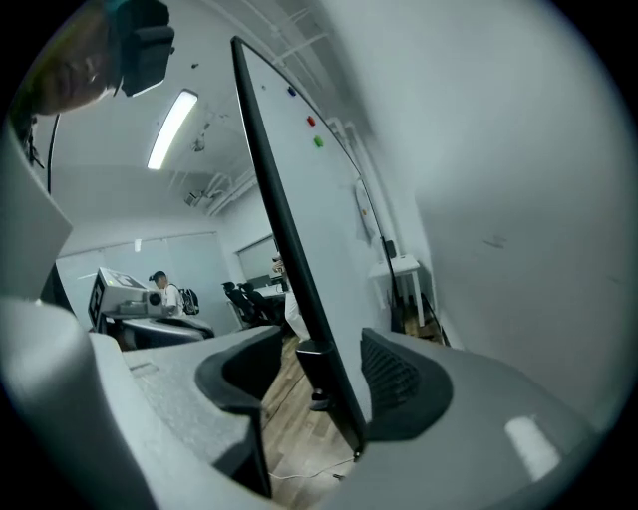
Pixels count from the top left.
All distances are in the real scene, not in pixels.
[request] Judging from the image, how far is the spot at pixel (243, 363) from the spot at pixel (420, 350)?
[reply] 8.2 centimetres
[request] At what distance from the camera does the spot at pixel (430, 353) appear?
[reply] 5.2 centimetres
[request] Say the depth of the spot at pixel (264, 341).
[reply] 7.1 centimetres
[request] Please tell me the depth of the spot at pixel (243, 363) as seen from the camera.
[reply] 5.6 centimetres
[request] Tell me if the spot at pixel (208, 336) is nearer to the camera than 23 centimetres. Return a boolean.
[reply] True
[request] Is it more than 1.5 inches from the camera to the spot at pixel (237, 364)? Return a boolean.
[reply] True
